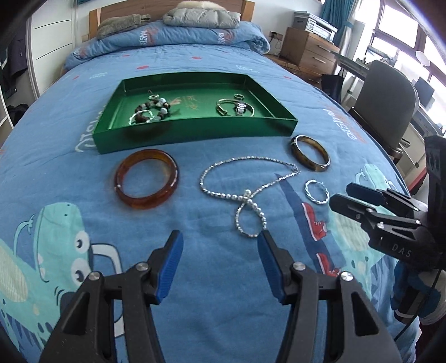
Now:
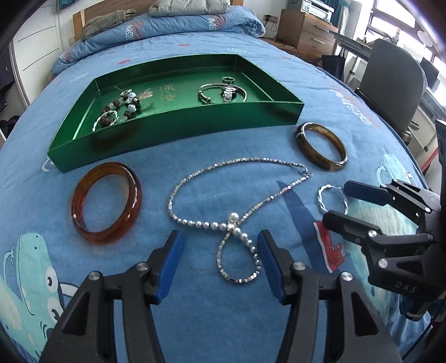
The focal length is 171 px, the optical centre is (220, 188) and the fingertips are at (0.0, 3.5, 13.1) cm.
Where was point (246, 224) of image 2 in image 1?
[255, 198]
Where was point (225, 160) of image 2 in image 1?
[239, 156]
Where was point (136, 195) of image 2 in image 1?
[176, 174]
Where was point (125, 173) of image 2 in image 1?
[165, 158]
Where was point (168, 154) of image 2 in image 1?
[197, 149]
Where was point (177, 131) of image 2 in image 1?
[204, 133]
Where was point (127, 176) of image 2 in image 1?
[168, 160]
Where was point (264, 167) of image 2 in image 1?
[267, 163]
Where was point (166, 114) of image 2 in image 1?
[194, 120]
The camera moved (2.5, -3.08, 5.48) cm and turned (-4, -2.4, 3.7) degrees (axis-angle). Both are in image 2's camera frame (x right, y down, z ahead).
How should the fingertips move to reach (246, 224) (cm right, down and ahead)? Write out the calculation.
In image 1: (255, 198)
Lens distortion: small
Corrected for the turn = (255, 198) rotated by (4, 2.4, -3.7) degrees = (263, 184)
Shift in y = 184 - 224 = -40 px
Pixels from centre = 184 - 188 = -4 px
Depth = (focal length * move down - pixels from centre * move ahead) / shift = (171 * (-3.08) - (-4) * 5.48) / (-40) = (-526.68 - (-21.92)) / (-40) = -504.76 / (-40) = 12.6 cm
Right of the camera = (x - centre x) * depth / focal length = (246 - 220) * 12.6 / 171 = 1.9 cm
Down from the camera = (y - centre y) * depth / focal length = (224 - 188) * 12.6 / 171 = 2.7 cm
Offset = (right, down, depth) - fingertips = (1.9, 2.7, 12.6) - (0.0, 3.5, 13.1) = (1.9, -0.8, -0.5) cm
Between the fingers? yes
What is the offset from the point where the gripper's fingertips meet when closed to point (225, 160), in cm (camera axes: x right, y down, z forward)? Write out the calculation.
In image 1: (239, 156)
Lens distortion: small
Corrected for the turn = (239, 156) rotated by (4, 2.4, -3.7) degrees = (244, 142)
Shift in x = 244 - 225 = 19 px
Pixels from centre = 244 - 220 = 24 px
Depth = (focal length * move right - pixels from centre * move ahead) / shift = (171 * 2.5 - 24 * 5.48) / 19 = (427.5 - 131.52) / 19 = 295.98 / 19 = 15.6 cm
Right of the camera = (x - centre x) * depth / focal length = (225 - 220) * 15.6 / 171 = 0.5 cm
Down from the camera = (y - centre y) * depth / focal length = (160 - 188) * 15.6 / 171 = -2.6 cm
Offset = (right, down, depth) - fingertips = (0.5, -2.6, 15.6) - (0.0, 3.5, 13.1) = (0.5, -6.1, 2.5) cm
Between the fingers? no
